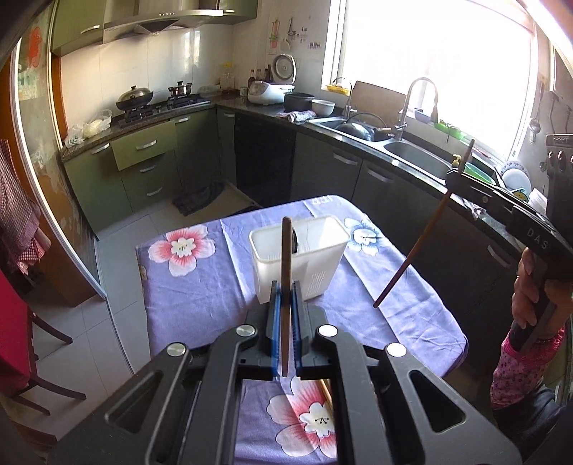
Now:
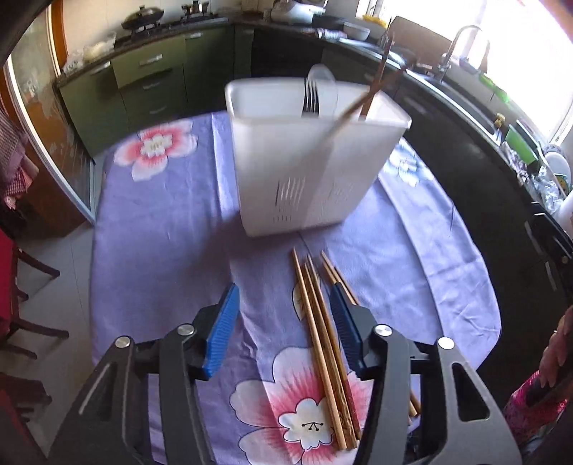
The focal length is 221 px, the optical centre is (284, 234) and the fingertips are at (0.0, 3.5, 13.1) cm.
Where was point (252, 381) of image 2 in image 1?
[279, 396]
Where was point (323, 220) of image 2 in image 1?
[309, 296]
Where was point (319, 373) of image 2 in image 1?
[319, 386]
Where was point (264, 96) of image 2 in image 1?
[269, 240]
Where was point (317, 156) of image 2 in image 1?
[300, 268]
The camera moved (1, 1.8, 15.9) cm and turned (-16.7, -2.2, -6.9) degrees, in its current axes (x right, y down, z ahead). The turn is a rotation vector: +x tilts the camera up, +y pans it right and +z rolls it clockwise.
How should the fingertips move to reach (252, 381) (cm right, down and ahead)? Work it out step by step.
In image 1: (279, 396)
Lens distortion: too large to triangulate
Depth ≈ 17.6 cm
Right of the camera ≈ -3.1 cm
Down from the camera ≈ 14.2 cm
From the fingertips = (right, down, depth) - fingertips = (-3.1, 14.2, 17.6) - (0.0, 3.5, 13.1) = (-3.1, 10.7, 4.5) cm
Between the fingers? no
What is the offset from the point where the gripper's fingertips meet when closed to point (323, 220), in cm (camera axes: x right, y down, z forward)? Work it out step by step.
In image 1: (309, 296)
Lens distortion: too large to triangulate
Depth ≈ 25.5 cm
Right of the camera = (x - centre x) · depth / focal length = (323 - 284) · 25.5 / 221 = 4.5 cm
Down from the camera = (y - centre y) · depth / focal length = (220 - 234) · 25.5 / 221 = -1.6 cm
From the fingertips = (right, down, depth) - fingertips = (4.5, -1.6, 25.5) - (0.0, 3.5, 13.1) = (4.5, -5.1, 12.4) cm
Between the fingers? no
